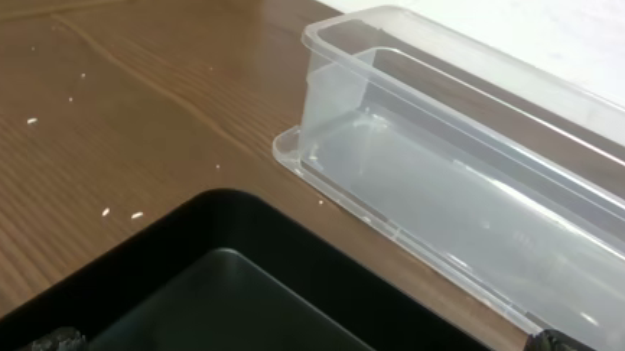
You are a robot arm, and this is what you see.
<question>Which has the larger distance to the camera, point (523,254) or point (283,28)?</question>
<answer>Point (283,28).</answer>
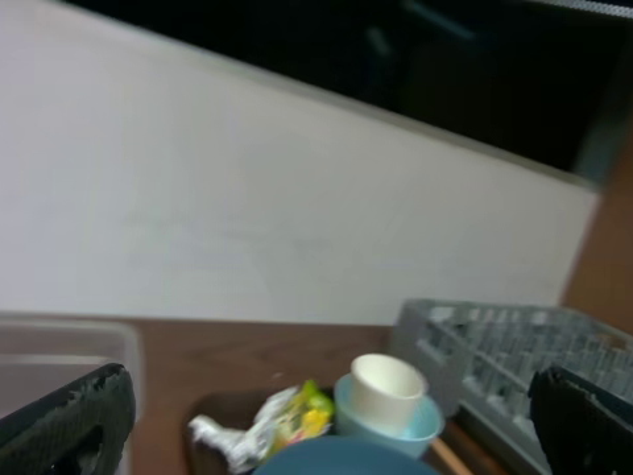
<question>Which has the larger distance to the camera, point (112,135) or point (412,227)?</question>
<answer>Point (412,227).</answer>
